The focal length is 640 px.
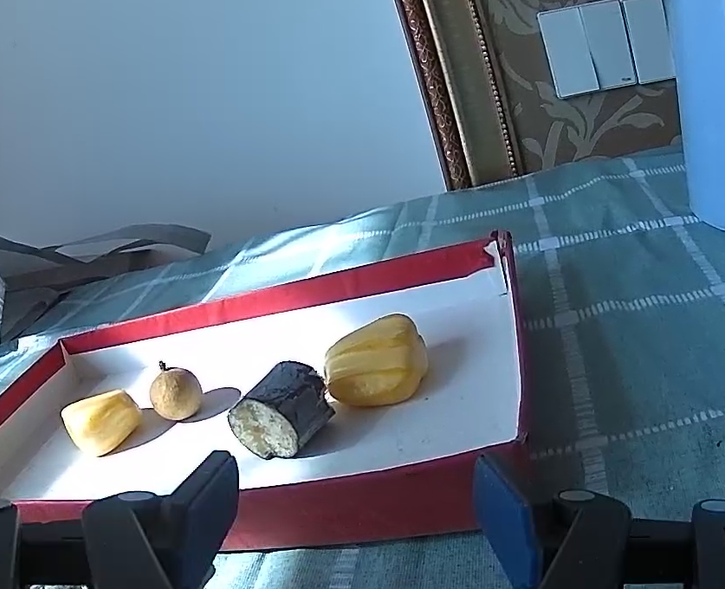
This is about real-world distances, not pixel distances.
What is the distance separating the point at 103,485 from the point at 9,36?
28.99 inches

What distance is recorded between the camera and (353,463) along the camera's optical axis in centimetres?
26.3

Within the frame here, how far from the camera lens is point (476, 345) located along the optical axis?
32.0cm

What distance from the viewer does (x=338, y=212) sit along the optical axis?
0.773 metres

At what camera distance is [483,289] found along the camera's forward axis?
1.192 ft

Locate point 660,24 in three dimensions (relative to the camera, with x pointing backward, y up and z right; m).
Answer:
(-0.560, 0.271, 0.298)

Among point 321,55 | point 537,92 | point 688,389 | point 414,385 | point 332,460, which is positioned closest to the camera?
point 688,389

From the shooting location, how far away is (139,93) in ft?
2.476

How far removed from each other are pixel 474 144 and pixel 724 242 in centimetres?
32.9

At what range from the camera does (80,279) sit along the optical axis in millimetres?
695

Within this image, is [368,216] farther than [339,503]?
Yes

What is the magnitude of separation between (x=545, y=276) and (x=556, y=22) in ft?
1.113

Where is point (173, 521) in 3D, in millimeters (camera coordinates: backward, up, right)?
(-92, -35, -29)

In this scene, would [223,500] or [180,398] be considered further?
[180,398]

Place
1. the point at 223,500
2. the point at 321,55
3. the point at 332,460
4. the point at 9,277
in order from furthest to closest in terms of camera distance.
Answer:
1. the point at 321,55
2. the point at 9,277
3. the point at 332,460
4. the point at 223,500

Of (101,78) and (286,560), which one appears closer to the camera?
(286,560)

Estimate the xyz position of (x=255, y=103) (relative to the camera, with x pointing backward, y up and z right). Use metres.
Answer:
(-0.736, 0.225, -0.126)

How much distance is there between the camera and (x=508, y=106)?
625 millimetres

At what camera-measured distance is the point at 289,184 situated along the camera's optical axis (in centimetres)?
76.9

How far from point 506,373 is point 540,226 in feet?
0.663

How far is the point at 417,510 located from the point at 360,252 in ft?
1.096

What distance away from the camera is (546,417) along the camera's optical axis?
0.850ft

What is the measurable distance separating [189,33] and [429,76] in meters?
0.306
